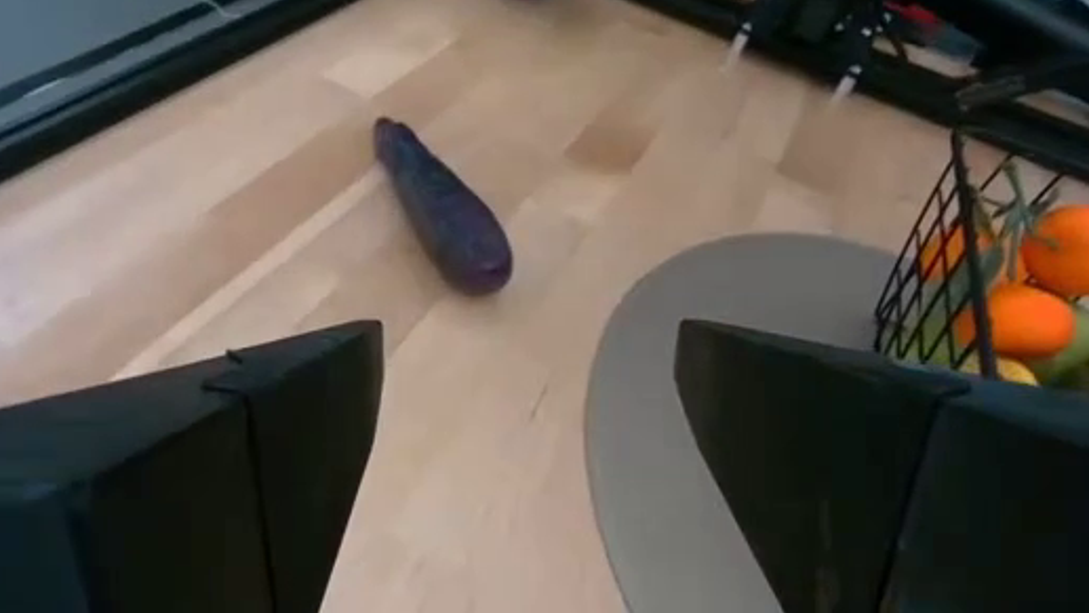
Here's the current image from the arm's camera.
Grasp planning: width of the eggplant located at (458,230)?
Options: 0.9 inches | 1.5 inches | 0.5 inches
1.5 inches
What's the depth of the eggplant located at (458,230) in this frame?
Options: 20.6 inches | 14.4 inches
14.4 inches
